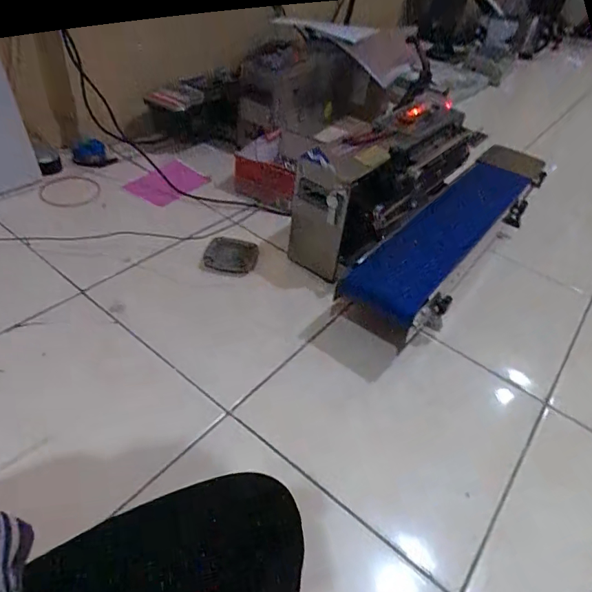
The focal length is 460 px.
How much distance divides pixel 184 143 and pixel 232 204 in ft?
1.315

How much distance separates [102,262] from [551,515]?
94.6cm

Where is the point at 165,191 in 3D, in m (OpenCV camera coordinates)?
(-0.349, -0.281, 1.220)

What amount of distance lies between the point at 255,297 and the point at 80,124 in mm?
896

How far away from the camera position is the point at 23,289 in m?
0.962

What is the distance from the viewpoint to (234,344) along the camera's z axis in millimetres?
1099

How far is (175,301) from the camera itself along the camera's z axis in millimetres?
1047

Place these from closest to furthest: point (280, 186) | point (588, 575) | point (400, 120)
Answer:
point (588, 575)
point (400, 120)
point (280, 186)

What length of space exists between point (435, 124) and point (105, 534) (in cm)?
106.9

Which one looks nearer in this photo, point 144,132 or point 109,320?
point 109,320

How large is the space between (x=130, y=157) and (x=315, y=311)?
74.9cm

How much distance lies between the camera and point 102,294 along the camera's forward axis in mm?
984

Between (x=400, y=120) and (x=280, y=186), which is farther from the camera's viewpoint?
(x=280, y=186)

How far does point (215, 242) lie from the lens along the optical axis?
101.4 cm

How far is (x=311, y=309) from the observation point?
104.9cm

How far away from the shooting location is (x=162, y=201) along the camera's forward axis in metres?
1.220

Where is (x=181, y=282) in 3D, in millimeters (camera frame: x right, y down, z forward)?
(-260, -30, 1034)

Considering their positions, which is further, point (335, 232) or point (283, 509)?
point (335, 232)

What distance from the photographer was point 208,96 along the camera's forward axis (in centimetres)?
121.1

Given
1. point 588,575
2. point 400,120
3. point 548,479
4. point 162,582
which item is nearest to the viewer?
point 162,582

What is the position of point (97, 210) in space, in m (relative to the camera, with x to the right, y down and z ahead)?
(-0.501, -0.216, 1.150)

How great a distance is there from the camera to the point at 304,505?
0.640 m

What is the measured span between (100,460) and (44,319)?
0.330m
